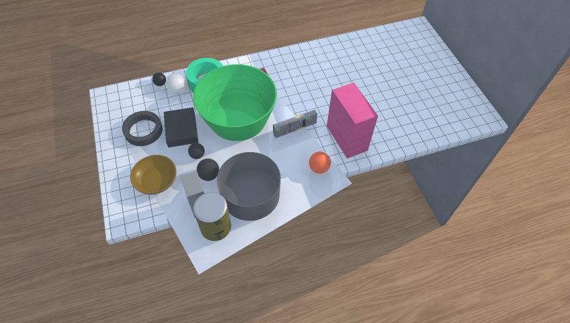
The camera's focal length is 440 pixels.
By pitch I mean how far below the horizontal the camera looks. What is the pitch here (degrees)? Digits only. 57
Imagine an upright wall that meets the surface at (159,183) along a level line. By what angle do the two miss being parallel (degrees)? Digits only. 90
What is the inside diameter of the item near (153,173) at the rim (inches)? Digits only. 4
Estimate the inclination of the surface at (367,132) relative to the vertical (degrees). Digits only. 0
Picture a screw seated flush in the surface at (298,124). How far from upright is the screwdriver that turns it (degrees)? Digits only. 89
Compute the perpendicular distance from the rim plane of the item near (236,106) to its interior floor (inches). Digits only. 4
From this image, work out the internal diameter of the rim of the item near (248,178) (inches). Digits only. 6
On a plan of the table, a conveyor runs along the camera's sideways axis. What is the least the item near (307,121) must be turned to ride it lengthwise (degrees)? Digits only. 25
